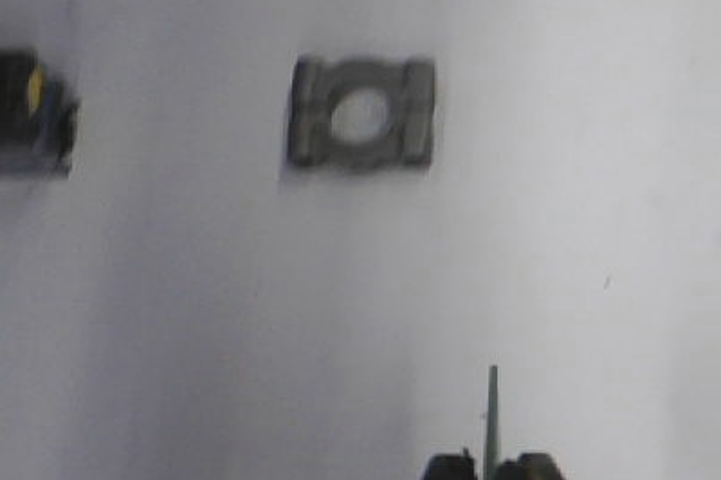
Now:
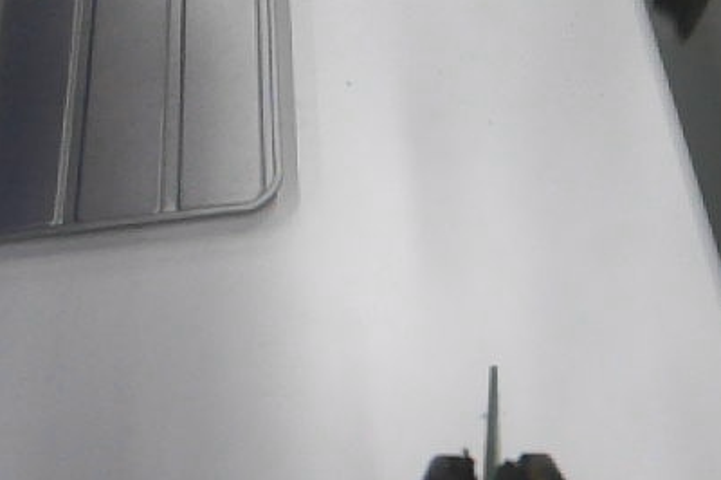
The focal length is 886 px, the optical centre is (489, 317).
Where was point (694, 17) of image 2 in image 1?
moved
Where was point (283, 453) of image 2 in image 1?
[516, 16]
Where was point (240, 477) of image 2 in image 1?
[472, 33]
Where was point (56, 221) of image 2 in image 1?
out of view
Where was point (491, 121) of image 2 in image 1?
out of view
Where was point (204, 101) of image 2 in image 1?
out of view
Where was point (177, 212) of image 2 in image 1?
out of view
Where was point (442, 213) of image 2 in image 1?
out of view
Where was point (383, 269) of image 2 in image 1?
out of view
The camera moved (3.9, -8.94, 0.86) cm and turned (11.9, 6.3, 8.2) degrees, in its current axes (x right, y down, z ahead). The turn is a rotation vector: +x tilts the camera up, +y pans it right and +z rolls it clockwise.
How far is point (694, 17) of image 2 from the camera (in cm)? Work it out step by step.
In image 1: it moved, so can't triangulate
Depth: about 15.7 cm
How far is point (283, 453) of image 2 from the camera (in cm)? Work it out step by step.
In image 1: (516, 16)
Lens distortion: small
Corrected for the turn = (516, 16) rotated by (-11.9, -6.3, -8.2) degrees = (391, 215)
Shift in y = 215 - 453 = -238 px
Pixels from centre = 215 - 317 = -102 px
Depth = (focal length * move down - pixels from centre * move ahead) / shift = (886 * (-8.94) - (-102) * 0.86) / (-238) = (-7920.84 - (-87.72)) / (-238) = -7833.12 / (-238) = 32.9 cm
